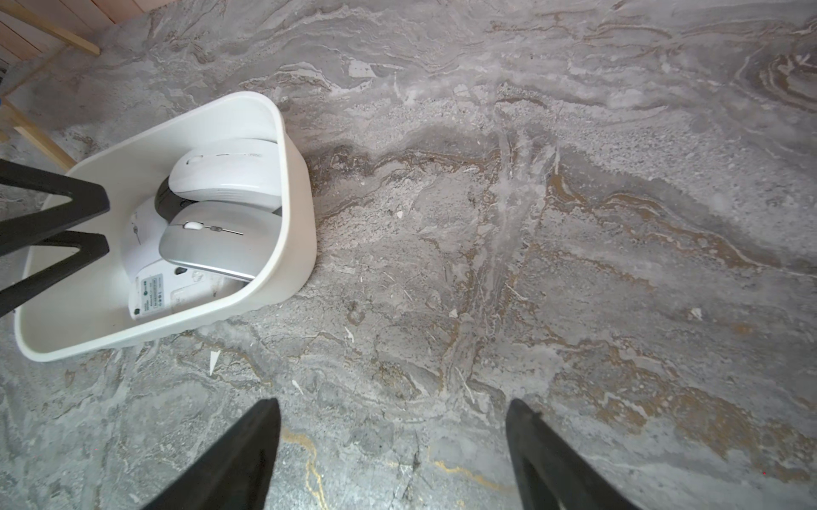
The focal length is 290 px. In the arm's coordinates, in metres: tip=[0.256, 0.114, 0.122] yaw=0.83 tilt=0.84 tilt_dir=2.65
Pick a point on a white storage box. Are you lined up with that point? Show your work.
White storage box: pixel (75, 319)
Spot straight below the gripper: (437, 385)
Error right in the image ≈ -0.313 m
Error up in the image ≈ 0.044 m
Image right, in the arm's axes = (cos(yaw), sin(yaw)) = (cos(0.83), sin(0.83)) = (0.675, 0.738)
Image up, in the arm's axes = (-sin(yaw), cos(yaw)) = (-0.738, 0.675)
Move = error right × image right + error up × image up = -0.313 × (0.675, 0.738) + 0.044 × (-0.738, 0.675) = (-0.244, -0.201) m
New position = tip + move = (0.256, 0.114) + (-0.244, -0.201) = (0.012, -0.087) m
Distance to move = √((-0.244)² + (-0.201)²) = 0.316 m
Lined up (within 0.02 m)? 0.316 ≥ 0.02, so no
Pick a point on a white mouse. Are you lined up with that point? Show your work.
White mouse: pixel (228, 171)
Spot straight below the gripper: (437, 385)
Error right in the image ≈ -0.160 m
Error up in the image ≈ 0.154 m
Image right, in the arm's axes = (cos(yaw), sin(yaw)) = (cos(0.83), sin(0.83)) = (0.675, 0.738)
Image up, in the arm's axes = (-sin(yaw), cos(yaw)) = (-0.738, 0.675)
Move = error right × image right + error up × image up = -0.160 × (0.675, 0.738) + 0.154 × (-0.738, 0.675) = (-0.222, -0.014) m
New position = tip + move = (0.256, 0.114) + (-0.222, -0.014) = (0.034, 0.100) m
Distance to move = √((-0.222)² + (-0.014)²) = 0.222 m
Lined up (within 0.02 m)? 0.222 ≥ 0.02, so no
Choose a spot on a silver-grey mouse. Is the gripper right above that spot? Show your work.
Silver-grey mouse: pixel (219, 238)
Spot straight below the gripper: (437, 385)
Error right in the image ≈ -0.153 m
Error up in the image ≈ 0.096 m
Image right, in the arm's axes = (cos(yaw), sin(yaw)) = (cos(0.83), sin(0.83)) = (0.675, 0.738)
Image up, in the arm's axes = (-sin(yaw), cos(yaw)) = (-0.738, 0.675)
Move = error right × image right + error up × image up = -0.153 × (0.675, 0.738) + 0.096 × (-0.738, 0.675) = (-0.174, -0.048) m
New position = tip + move = (0.256, 0.114) + (-0.174, -0.048) = (0.082, 0.066) m
Distance to move = √((-0.174)² + (-0.048)²) = 0.180 m
Lined up (within 0.02 m)? 0.180 ≥ 0.02, so no
